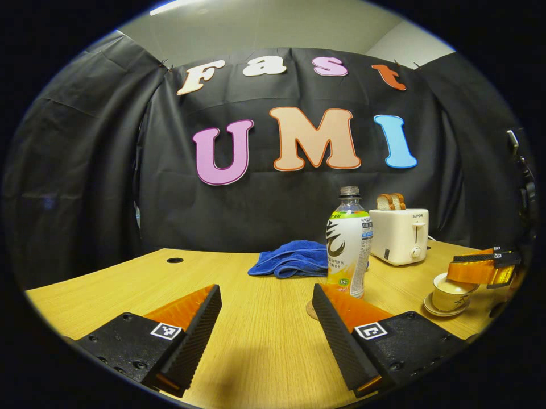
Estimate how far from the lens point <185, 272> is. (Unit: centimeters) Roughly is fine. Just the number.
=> 43
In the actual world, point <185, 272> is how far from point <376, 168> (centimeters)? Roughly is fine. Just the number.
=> 84
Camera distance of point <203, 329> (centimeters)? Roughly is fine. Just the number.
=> 8
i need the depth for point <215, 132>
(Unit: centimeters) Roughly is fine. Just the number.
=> 77
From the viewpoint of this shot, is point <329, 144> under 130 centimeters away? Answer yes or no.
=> Yes
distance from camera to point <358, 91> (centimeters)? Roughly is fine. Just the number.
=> 69
